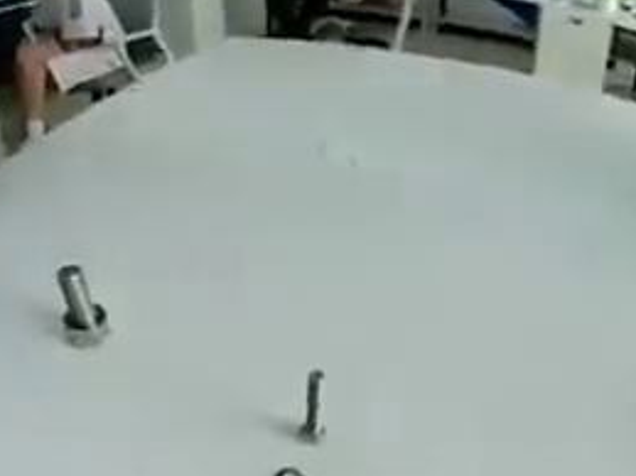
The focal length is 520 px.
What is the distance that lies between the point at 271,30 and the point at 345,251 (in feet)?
12.85

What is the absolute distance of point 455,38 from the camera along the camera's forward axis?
4817mm

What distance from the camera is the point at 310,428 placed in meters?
0.31

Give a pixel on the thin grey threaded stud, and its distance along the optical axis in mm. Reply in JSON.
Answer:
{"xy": [313, 406], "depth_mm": 293}

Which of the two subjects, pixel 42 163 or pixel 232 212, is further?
pixel 42 163

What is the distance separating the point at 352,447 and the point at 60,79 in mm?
2420

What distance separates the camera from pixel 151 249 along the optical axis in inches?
18.81

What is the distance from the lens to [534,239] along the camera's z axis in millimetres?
514

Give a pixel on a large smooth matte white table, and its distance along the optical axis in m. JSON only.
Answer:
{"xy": [489, 212], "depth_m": 0.553}

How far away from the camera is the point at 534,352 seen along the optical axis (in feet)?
1.26

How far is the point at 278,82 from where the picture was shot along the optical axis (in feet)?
2.98

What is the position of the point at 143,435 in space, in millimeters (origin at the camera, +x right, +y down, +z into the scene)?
(-110, 128, 306)

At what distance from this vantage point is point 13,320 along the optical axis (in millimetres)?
387

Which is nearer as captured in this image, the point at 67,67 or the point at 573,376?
the point at 573,376

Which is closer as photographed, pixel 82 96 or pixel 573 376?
pixel 573 376

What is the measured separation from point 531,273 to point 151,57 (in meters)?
2.46

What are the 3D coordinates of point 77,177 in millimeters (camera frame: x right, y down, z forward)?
(-299, -81, 606)

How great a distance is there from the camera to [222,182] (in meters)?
0.59

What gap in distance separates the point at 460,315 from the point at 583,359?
11.3 cm
